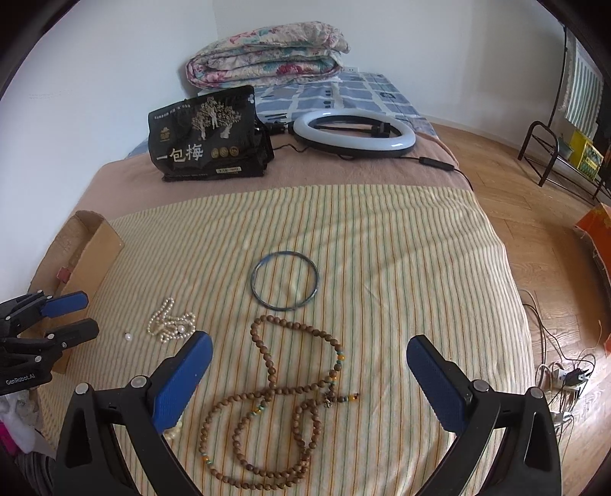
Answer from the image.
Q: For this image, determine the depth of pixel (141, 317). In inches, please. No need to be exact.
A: Approximately 9 inches.
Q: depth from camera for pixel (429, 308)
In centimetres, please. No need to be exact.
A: Approximately 21 centimetres.
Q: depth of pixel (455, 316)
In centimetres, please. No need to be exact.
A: Approximately 20 centimetres.
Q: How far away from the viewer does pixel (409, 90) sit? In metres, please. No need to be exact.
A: Approximately 1.08 metres.
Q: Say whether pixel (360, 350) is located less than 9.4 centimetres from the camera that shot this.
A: Nope.
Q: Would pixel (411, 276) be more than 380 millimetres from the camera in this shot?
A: Nope.
